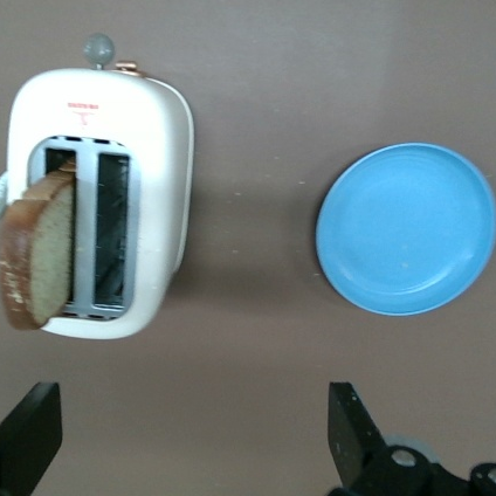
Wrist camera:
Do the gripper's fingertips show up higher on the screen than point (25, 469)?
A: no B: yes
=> B
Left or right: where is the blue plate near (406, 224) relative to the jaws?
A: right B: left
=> A
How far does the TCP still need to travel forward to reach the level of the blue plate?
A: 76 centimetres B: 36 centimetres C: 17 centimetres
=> B
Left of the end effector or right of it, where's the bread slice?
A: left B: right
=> A
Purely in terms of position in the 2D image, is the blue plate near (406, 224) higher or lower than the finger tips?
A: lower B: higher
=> B
